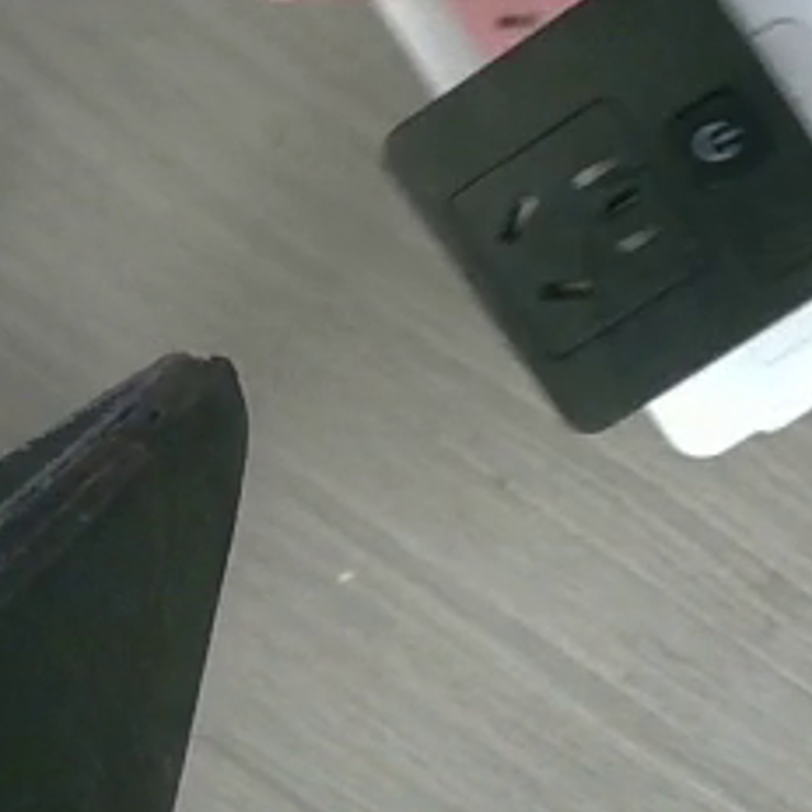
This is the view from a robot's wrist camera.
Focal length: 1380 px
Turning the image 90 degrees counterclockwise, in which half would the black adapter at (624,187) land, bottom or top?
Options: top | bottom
top
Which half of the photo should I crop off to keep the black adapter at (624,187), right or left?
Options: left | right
left
